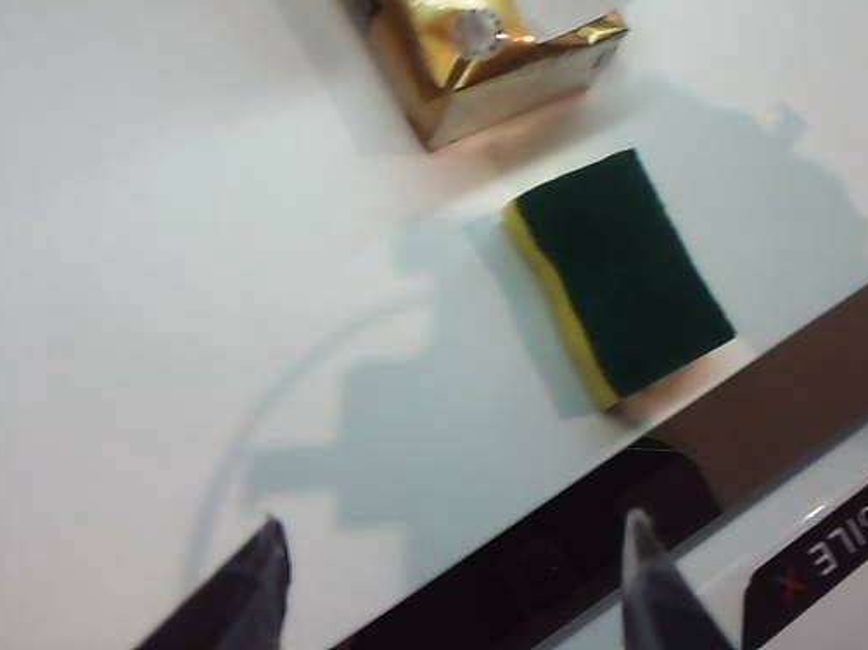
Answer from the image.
Would a 0.4 m advance of the TCP along its approach vector fall short of the sponge?
No.
Estimate the left/right move needed to align the gripper with the sponge. (Unit: m)
0.055 right
